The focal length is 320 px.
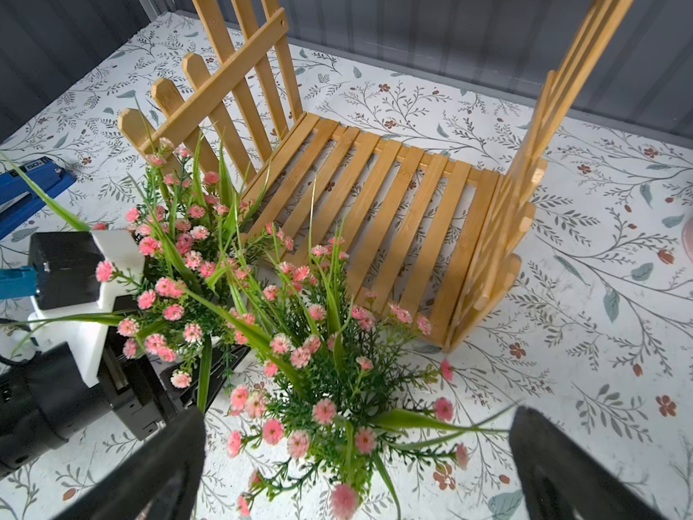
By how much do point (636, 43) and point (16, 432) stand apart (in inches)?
27.01

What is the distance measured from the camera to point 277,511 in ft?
0.891

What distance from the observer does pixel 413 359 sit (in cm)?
31.1

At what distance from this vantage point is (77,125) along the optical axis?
1.673 feet

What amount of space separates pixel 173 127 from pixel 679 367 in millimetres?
509

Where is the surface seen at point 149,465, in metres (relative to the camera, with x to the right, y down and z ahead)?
(-0.045, 0.044, 0.077)

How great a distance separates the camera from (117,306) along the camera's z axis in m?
0.204

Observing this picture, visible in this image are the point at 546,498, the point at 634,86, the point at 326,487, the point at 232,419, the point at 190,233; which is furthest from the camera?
the point at 634,86

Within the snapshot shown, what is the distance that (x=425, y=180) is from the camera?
381 millimetres

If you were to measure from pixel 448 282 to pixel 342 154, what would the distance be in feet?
0.681

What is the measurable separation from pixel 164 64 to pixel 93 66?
17.3cm

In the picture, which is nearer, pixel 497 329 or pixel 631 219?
pixel 497 329

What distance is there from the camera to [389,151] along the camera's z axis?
1.340 feet

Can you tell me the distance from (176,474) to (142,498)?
0.51 inches

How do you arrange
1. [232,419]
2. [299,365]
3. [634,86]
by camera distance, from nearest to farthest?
1. [299,365]
2. [232,419]
3. [634,86]

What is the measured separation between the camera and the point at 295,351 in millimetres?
175

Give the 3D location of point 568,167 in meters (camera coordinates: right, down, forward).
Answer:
(0.294, -0.114, 0.394)

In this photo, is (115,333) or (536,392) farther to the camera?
(536,392)

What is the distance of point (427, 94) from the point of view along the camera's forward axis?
47.9 centimetres

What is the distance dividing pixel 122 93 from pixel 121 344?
0.487 metres

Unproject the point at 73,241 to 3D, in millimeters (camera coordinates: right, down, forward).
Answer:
(-147, -10, 180)

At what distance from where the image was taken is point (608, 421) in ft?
0.893

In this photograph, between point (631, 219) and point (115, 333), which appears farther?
point (631, 219)
